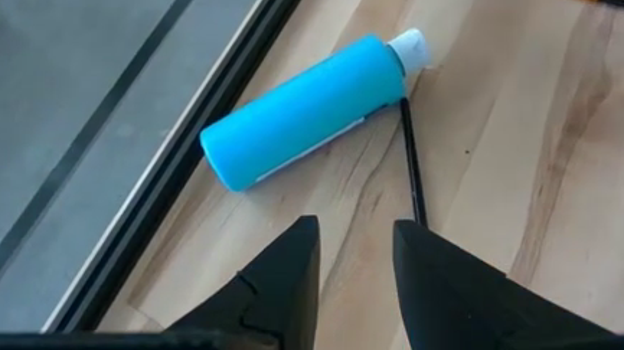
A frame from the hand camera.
The estimated depth of the teal bottle near (307, 113) from the camera is 29.8 centimetres.
From the lens, the spot at pixel (136, 140) is about 151.0 centimetres away.
As far as I can tell, the spot at pixel (147, 293) is 32.3 centimetres from the camera.
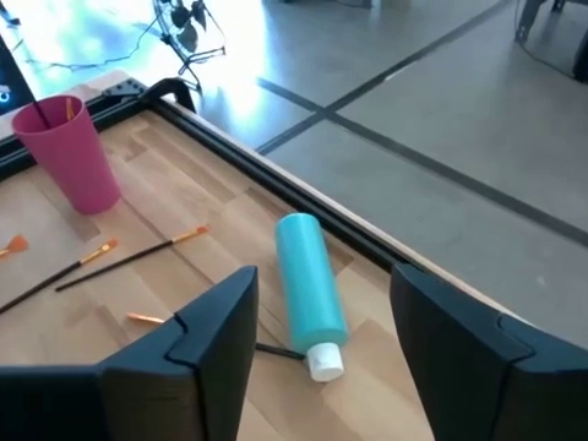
The estimated depth of the teal bottle near (310, 284) from the camera is 35.5 centimetres.
From the lens, the spot at pixel (479, 325) is about 7.1 centimetres away.
As far as I can tell, the pink cup near (71, 153) is 43.8 centimetres from the camera.
